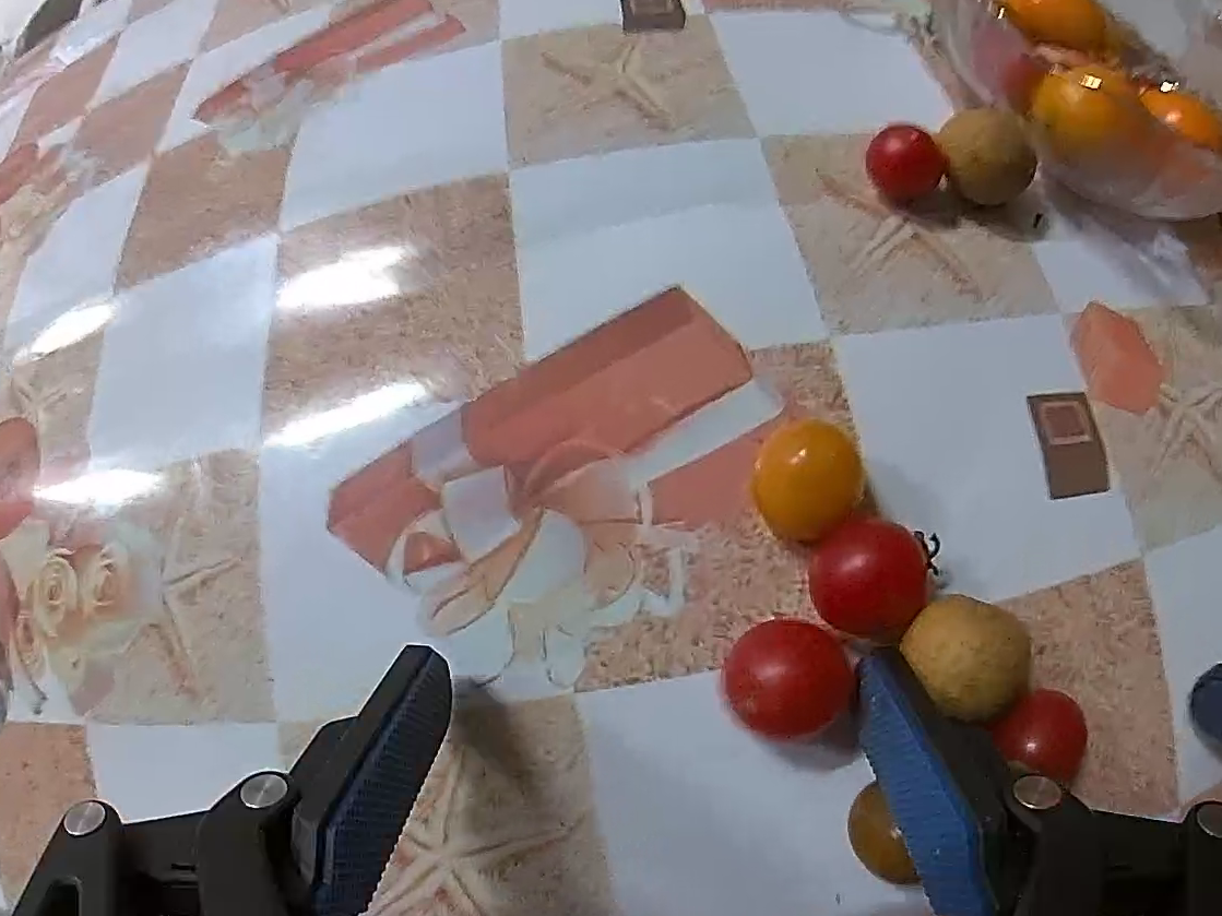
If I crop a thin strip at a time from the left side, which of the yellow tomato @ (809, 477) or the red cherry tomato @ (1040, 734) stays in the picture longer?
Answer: the red cherry tomato
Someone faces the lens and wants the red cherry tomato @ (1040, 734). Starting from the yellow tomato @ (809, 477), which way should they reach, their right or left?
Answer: left
